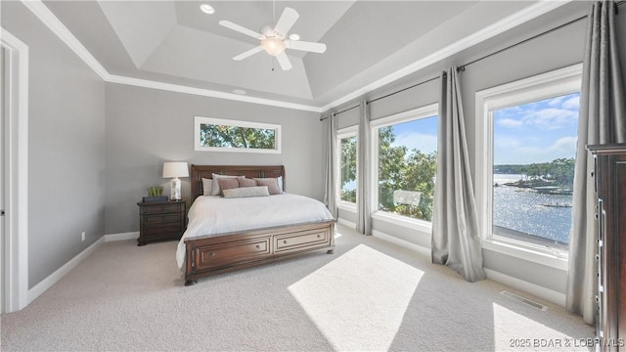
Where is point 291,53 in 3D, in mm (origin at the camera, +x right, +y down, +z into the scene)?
(-381, -2226, 4328)

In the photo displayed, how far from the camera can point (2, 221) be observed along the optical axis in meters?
2.04

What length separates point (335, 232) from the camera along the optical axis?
4.67m

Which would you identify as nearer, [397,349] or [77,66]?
[397,349]

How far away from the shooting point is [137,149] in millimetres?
4273

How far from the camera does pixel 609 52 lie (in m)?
1.86

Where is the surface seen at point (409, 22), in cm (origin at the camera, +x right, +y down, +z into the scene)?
(110, -174, 272)

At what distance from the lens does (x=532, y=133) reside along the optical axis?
2.54 m

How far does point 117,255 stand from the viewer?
11.2 feet

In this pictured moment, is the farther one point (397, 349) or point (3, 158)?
point (3, 158)

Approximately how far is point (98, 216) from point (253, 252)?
2.84 metres

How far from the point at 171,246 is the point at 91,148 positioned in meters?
1.87

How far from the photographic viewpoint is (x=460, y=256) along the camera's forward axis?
2900 millimetres

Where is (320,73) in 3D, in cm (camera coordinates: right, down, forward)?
(14, -189, 442)

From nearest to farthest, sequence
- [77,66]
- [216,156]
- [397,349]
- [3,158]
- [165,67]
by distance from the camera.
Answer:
1. [397,349]
2. [3,158]
3. [77,66]
4. [165,67]
5. [216,156]

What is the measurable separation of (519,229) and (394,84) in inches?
104

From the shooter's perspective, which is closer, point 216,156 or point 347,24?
point 347,24

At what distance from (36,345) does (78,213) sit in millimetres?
2028

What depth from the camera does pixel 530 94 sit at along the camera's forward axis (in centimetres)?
244

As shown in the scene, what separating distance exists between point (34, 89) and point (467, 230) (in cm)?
474

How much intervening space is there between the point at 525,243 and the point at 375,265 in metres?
1.62

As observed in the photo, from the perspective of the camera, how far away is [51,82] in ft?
8.26

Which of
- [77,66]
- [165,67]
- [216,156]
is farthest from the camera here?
[216,156]
